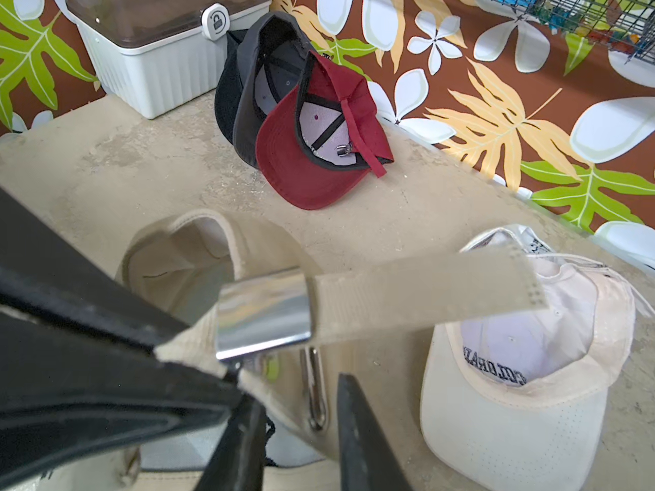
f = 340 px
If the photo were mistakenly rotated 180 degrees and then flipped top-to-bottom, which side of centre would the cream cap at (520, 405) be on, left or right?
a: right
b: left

b

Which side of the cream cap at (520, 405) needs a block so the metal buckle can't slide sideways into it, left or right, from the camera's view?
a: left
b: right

a

